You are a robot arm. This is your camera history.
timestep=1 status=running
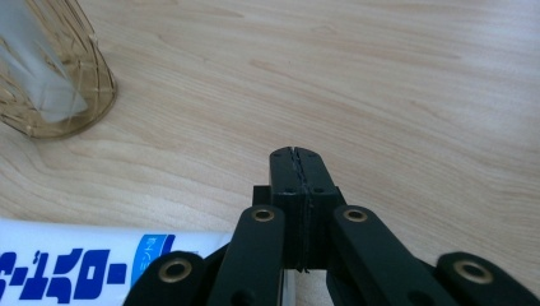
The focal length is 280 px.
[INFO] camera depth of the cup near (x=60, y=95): 16.5 cm
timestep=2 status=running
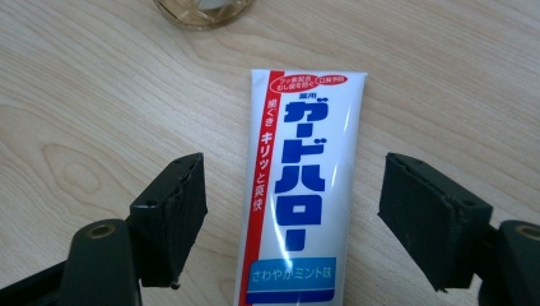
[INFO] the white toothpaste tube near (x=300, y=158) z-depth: 11.5 cm
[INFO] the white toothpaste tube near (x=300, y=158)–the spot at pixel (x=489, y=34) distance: 14.0 cm
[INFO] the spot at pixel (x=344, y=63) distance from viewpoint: 15.9 cm
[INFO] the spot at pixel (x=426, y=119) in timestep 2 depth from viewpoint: 14.5 cm
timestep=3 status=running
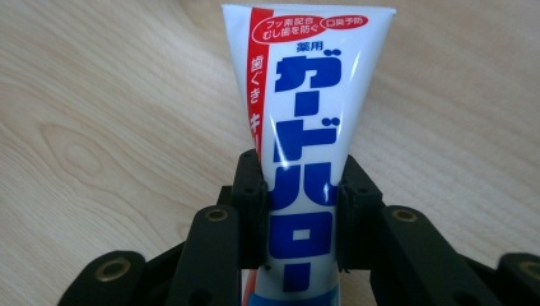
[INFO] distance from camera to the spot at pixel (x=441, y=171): 12.7 cm
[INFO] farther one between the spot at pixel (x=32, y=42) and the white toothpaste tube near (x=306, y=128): the spot at pixel (x=32, y=42)
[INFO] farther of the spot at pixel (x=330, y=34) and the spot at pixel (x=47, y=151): the spot at pixel (x=47, y=151)
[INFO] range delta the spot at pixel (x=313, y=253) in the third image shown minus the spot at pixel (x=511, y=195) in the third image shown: -4.2 cm
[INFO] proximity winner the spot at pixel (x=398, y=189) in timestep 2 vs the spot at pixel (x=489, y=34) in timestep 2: the spot at pixel (x=398, y=189) in timestep 2
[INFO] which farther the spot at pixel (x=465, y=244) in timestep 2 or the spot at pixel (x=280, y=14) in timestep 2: the spot at pixel (x=280, y=14) in timestep 2
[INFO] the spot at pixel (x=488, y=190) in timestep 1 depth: 14.4 cm
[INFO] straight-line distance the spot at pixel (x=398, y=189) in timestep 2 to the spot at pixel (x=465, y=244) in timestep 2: 2.4 cm
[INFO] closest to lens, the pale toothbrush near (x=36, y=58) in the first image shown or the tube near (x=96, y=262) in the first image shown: the tube
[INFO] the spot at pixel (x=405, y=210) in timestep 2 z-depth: 8.3 cm
